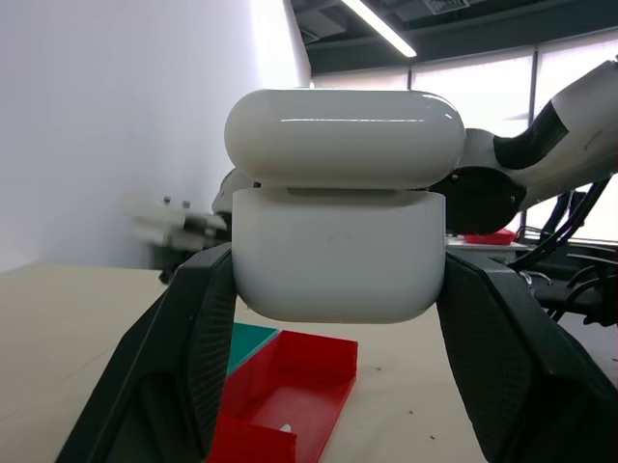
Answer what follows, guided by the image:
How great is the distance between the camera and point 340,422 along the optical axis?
1.015 ft

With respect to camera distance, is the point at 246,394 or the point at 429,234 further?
the point at 246,394

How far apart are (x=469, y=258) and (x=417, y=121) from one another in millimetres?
35

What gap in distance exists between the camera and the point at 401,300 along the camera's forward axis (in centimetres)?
8.5

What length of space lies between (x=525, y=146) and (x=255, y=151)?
26.6 centimetres

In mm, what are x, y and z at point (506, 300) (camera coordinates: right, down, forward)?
(35, 12, 66)

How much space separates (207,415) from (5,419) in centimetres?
34.0

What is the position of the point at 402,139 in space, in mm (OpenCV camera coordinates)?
(18, -18, 75)

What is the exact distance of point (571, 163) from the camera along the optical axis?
0.27 m

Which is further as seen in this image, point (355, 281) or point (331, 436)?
point (331, 436)

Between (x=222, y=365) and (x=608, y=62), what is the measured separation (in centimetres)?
31.8

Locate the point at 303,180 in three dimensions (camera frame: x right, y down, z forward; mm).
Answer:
(-1, -11, 81)

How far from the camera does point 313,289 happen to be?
0.09m

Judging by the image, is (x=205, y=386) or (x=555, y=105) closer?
(x=205, y=386)

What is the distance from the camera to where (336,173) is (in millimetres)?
78

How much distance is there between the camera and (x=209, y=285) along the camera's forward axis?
0.243 ft

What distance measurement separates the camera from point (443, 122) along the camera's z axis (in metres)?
0.07

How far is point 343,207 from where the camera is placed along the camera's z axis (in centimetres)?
8.6

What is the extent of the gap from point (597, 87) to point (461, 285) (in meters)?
0.25

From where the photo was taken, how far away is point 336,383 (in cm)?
36.9
